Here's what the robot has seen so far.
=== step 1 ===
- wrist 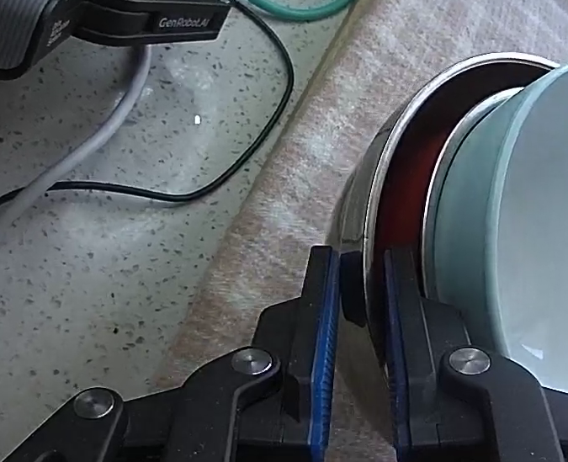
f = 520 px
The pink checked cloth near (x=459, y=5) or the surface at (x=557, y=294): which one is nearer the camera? the surface at (x=557, y=294)
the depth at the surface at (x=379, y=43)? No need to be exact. ~0.26 meters
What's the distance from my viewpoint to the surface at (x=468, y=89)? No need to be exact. ~0.14 meters
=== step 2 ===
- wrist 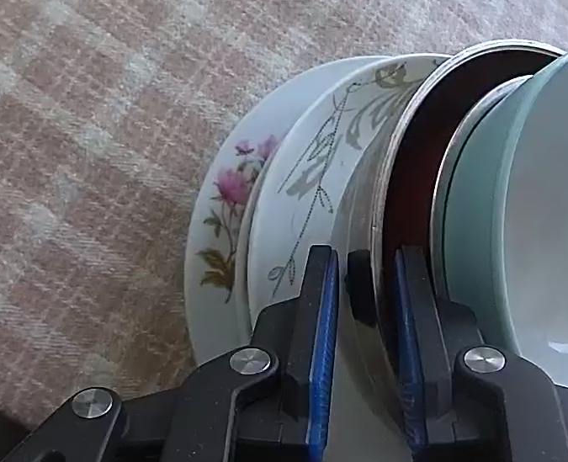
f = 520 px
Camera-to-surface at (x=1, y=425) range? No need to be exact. ~0.17 meters
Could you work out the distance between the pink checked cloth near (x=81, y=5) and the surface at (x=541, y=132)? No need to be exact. ~0.19 meters
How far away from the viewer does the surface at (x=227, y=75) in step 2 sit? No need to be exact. ~0.22 meters
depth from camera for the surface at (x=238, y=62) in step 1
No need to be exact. ~0.27 meters
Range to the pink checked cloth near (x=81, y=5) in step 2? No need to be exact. ~0.20 meters
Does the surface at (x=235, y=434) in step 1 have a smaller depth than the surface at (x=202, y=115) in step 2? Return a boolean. true
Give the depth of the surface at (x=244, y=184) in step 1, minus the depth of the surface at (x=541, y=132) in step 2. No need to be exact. 0.12 meters
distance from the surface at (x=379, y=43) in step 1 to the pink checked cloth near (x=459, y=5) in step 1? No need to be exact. ~0.09 meters
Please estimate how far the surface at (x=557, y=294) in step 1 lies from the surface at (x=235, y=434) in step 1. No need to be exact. ~0.11 meters
